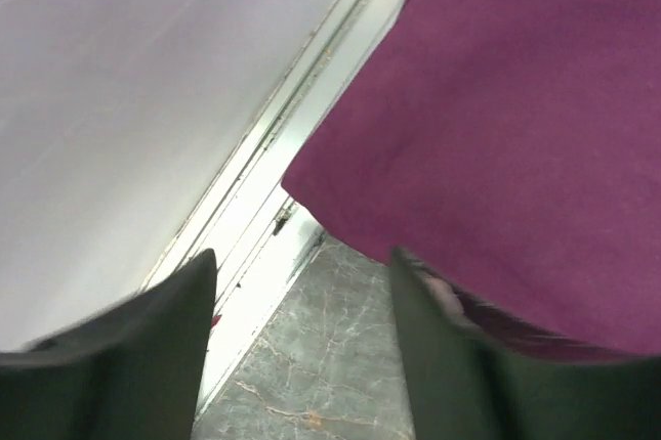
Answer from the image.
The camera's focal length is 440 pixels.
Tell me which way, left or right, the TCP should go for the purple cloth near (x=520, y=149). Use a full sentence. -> To grasp the purple cloth near (x=520, y=149), the jaws have to slide right.
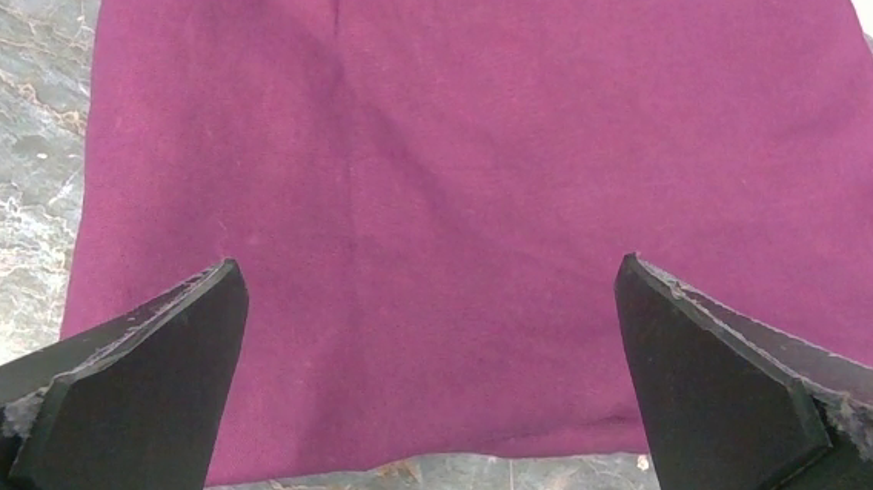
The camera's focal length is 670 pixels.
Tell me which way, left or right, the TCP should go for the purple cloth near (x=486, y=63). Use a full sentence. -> To grasp the purple cloth, the jaws have to slide right.
